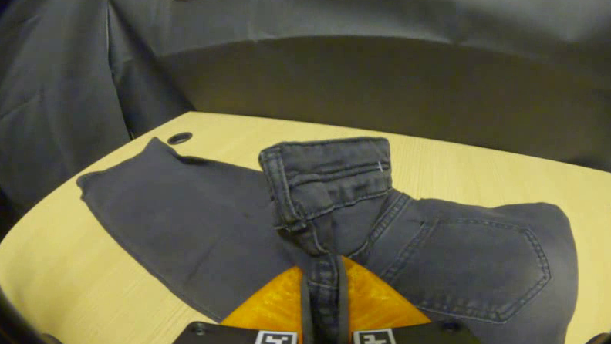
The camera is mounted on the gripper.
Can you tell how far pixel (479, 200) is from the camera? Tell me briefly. Pixel (479, 200) sits about 25 centimetres away.
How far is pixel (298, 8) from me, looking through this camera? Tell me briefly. Its depth is about 32 centimetres.
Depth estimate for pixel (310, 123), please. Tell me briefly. I'd say 48 centimetres.
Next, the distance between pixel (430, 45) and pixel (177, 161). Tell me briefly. roughly 43 centimetres
